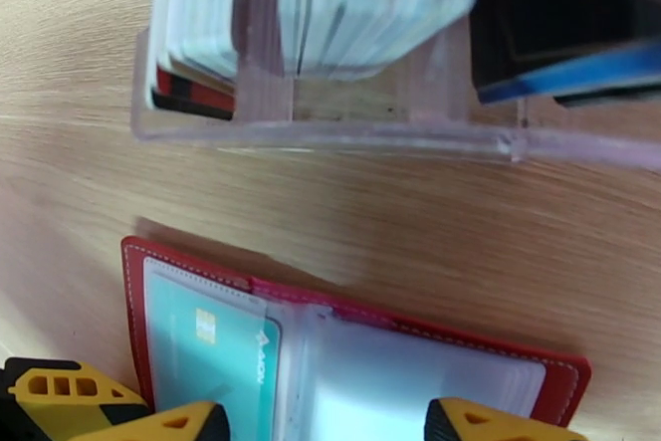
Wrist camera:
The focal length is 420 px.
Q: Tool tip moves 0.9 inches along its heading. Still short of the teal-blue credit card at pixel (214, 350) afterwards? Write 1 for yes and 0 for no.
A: 1
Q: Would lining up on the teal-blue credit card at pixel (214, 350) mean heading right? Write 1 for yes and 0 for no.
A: 0
